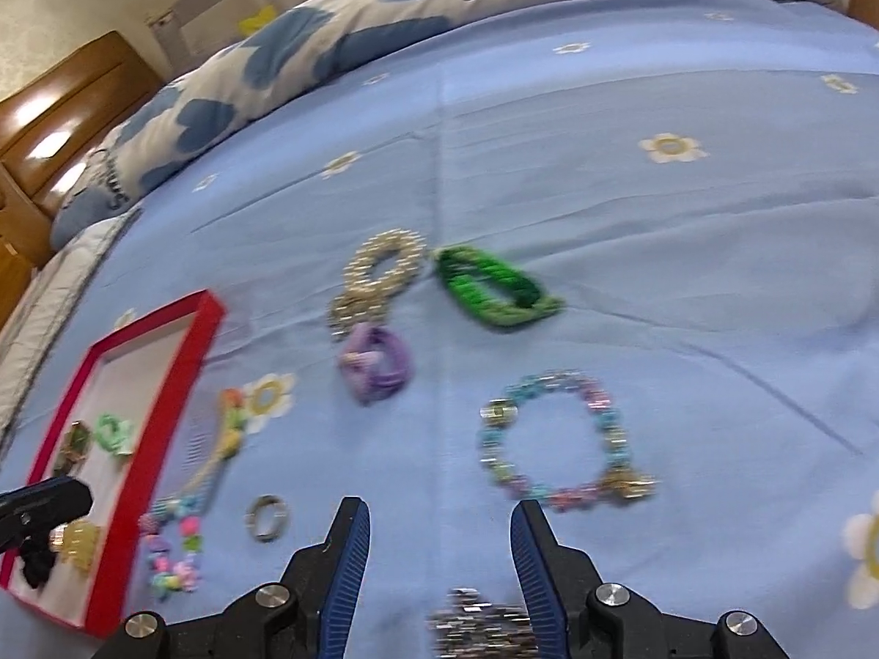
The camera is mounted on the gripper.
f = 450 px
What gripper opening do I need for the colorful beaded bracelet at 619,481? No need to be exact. The width of the colorful beaded bracelet at 619,481 is 2 in.
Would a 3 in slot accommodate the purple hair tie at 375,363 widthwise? yes
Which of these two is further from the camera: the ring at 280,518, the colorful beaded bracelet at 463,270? Of the ring at 280,518 and the colorful beaded bracelet at 463,270, the camera is farther from the colorful beaded bracelet.
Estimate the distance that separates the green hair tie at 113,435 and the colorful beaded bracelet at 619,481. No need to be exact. Straight-line distance, the green hair tie at 113,435 to the colorful beaded bracelet at 619,481: 14 in.
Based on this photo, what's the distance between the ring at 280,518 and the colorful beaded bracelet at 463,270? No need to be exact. The distance from the ring at 280,518 to the colorful beaded bracelet at 463,270 is 7 in.
